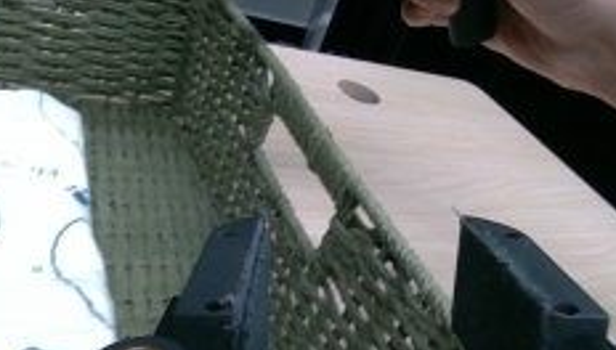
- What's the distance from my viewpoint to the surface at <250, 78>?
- I'd say 32.4 cm.
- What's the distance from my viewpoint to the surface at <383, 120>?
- I'd say 60.5 cm.
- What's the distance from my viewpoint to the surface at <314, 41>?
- I'd say 214.9 cm.
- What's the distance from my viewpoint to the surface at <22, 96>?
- I'd say 34.1 cm.
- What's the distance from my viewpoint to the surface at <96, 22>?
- I'd say 39.5 cm.
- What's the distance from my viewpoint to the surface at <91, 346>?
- I'd say 23.1 cm.
